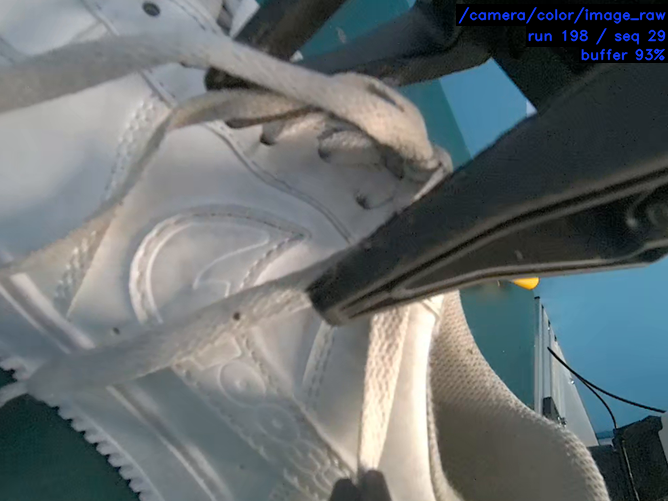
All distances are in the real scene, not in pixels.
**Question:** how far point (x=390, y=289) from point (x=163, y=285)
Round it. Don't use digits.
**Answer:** Five centimetres

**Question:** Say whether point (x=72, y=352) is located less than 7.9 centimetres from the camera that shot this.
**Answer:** No

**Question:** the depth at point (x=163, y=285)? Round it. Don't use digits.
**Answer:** Ten centimetres

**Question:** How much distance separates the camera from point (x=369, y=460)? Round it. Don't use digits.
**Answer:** Eleven centimetres

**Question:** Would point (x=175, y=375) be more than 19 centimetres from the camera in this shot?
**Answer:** No

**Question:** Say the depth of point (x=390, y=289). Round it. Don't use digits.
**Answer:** Nine centimetres

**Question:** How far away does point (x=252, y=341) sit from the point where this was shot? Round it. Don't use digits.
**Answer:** Eleven centimetres

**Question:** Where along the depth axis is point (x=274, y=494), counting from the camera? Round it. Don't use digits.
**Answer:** Twelve centimetres

